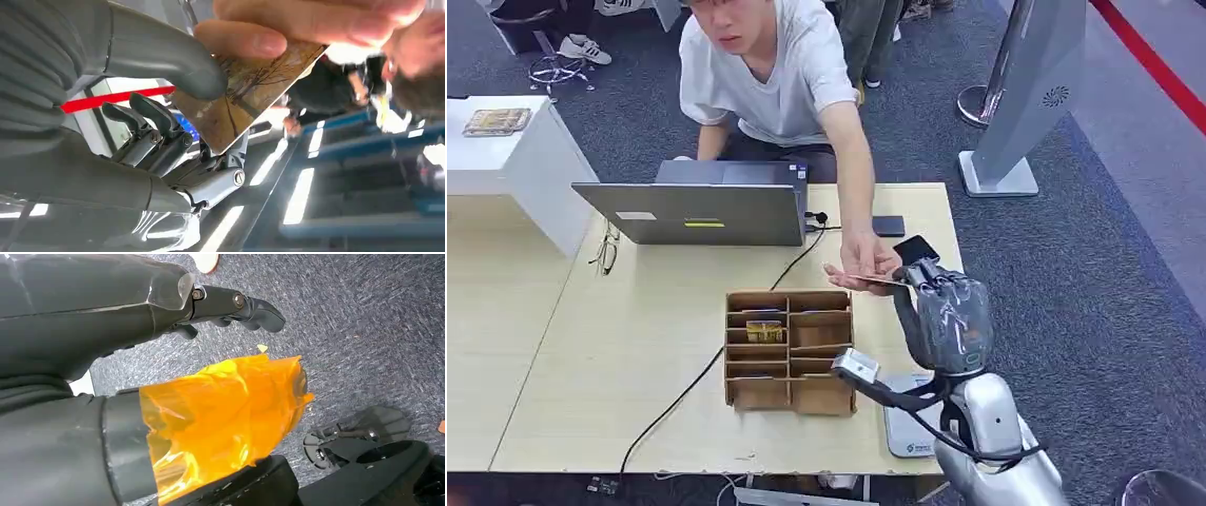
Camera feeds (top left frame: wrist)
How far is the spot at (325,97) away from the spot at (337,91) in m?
The real-world distance between the spot at (325,97) and the spot at (337,91) is approximately 0.10 m.
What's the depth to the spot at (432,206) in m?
The spot at (432,206) sits 1.90 m from the camera.
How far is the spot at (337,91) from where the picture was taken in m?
Measured from the camera, the spot at (337,91) is 1.89 m away.
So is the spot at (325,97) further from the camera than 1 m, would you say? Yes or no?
yes
